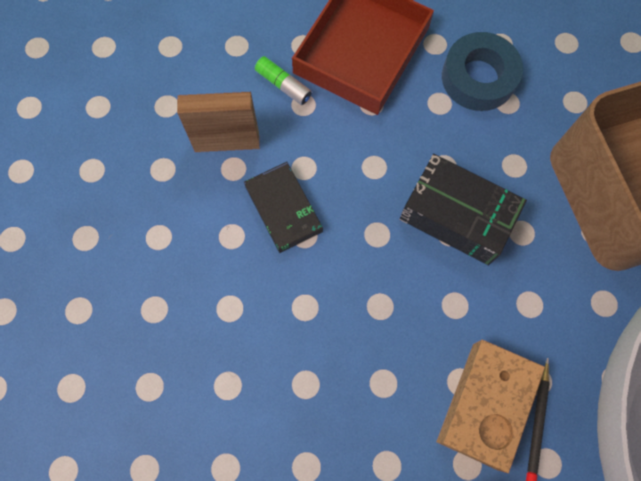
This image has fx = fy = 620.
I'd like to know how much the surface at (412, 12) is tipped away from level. about 90 degrees
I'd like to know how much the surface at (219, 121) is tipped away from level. about 90 degrees
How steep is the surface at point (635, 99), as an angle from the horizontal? about 90 degrees
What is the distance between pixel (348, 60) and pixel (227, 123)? about 131 mm
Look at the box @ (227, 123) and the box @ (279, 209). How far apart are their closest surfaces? about 24 mm
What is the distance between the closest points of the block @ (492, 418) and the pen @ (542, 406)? about 6 mm
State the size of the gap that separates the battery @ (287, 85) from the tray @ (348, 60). about 6 mm
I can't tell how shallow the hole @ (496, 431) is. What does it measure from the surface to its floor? about 8 mm
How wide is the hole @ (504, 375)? about 7 mm
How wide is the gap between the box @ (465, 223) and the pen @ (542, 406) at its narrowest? about 78 mm
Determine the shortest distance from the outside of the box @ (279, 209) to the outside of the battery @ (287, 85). about 53 mm
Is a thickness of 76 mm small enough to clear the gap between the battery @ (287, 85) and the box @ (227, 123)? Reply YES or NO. NO
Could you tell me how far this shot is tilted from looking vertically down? about 16 degrees
